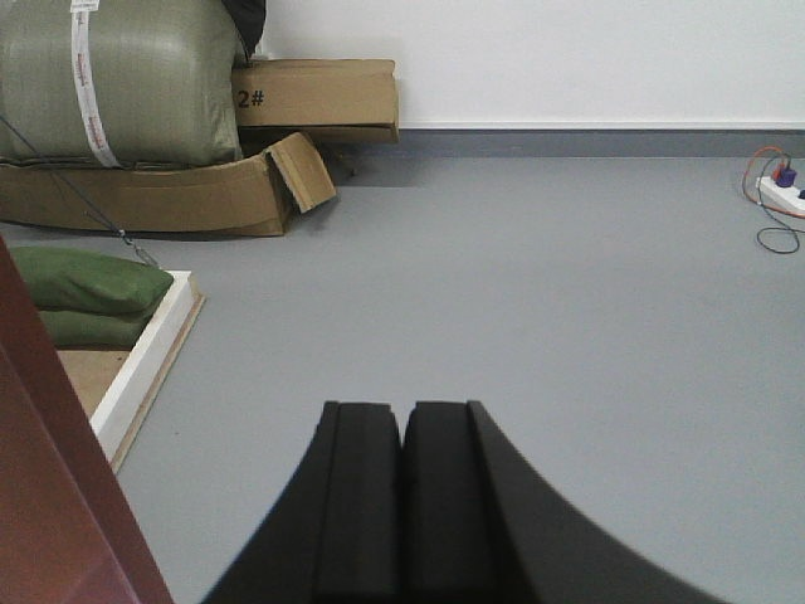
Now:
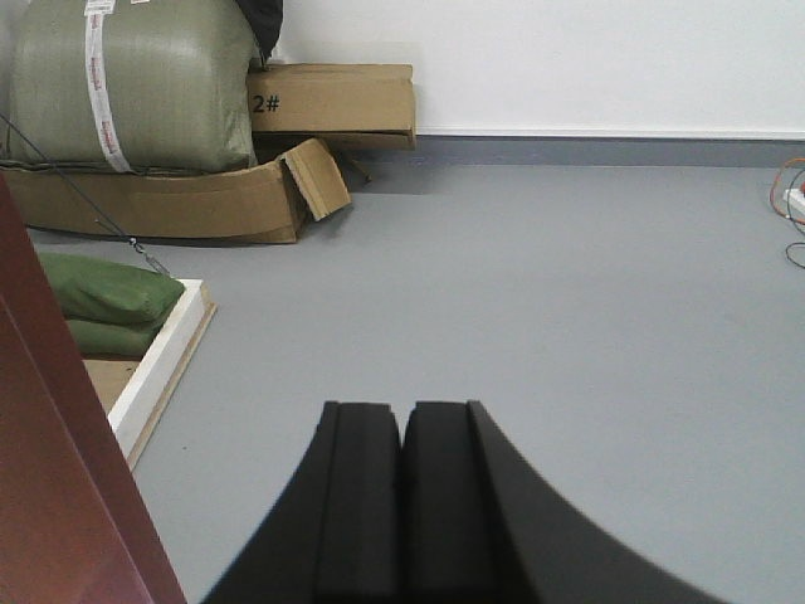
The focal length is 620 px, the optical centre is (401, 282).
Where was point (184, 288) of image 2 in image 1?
[173, 279]
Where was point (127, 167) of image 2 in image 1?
[115, 162]
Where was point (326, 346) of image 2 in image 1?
[313, 334]
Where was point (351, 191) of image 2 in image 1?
[336, 185]
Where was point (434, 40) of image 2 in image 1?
[415, 35]
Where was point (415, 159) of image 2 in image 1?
[398, 152]
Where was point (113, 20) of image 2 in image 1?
[99, 17]
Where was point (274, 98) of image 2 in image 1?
[259, 93]
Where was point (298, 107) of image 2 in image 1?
[283, 102]
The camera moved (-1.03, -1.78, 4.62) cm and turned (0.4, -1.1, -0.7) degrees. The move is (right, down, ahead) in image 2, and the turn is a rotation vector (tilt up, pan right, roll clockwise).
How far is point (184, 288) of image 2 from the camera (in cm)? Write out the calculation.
Same point in image 1: (173, 279)
Lens distortion: small
Without the rotation = (173, 279) rotated by (-0.4, 1.1, 0.7) degrees = (186, 281)
Shift in y = 281 - 288 = -7 px, too small to triangulate
Depth ≈ 151.3 cm
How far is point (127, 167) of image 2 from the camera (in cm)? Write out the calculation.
Same point in image 1: (115, 162)
Lens distortion: small
Without the rotation = (115, 162) rotated by (-0.4, 1.1, 0.7) degrees = (131, 164)
Shift in x = 131 - 127 = 4 px, too small to triangulate
Depth ≈ 168.4 cm
